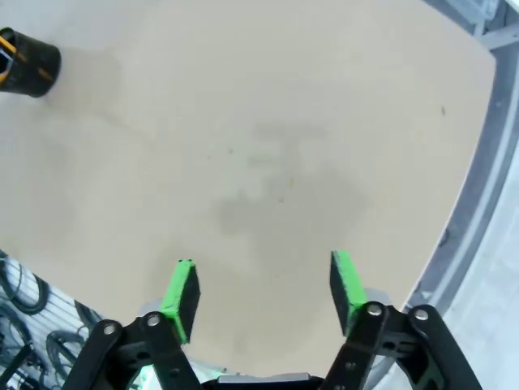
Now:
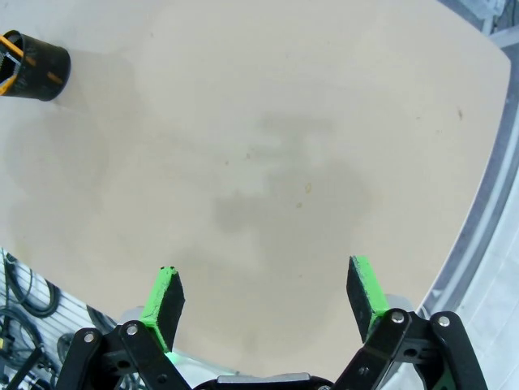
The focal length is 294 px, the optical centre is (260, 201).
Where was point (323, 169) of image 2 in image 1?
[305, 166]
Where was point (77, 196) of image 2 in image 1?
[65, 191]
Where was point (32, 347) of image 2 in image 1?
[22, 344]
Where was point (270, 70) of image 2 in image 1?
[254, 68]
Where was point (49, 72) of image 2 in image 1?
[40, 69]
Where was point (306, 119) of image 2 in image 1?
[289, 116]
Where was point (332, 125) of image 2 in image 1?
[314, 122]
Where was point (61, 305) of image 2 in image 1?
[49, 302]
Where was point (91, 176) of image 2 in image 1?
[78, 172]
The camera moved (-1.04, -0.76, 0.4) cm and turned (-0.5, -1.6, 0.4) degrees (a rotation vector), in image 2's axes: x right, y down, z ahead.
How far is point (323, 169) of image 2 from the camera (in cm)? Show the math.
Match in image 1: (305, 166)
Lens distortion: small
Corrected for the turn = (305, 166) rotated by (0.5, 1.6, -0.4) degrees = (313, 163)
Parallax in x = 313 - 323 = -10 px
Pixels from centre = 313 - 260 = 53 px
Depth = (focal length * move right - pixels from centre * move ahead) / parallax = (294 * (-1.04) - 53 * 0.4) / (-10) = (-305.76 - 21.2) / (-10) = -326.96 / (-10) = 32.7 cm
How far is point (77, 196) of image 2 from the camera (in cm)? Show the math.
Match in image 1: (65, 191)
Lens distortion: too large to triangulate
Depth by eye ≈ 34.1 cm
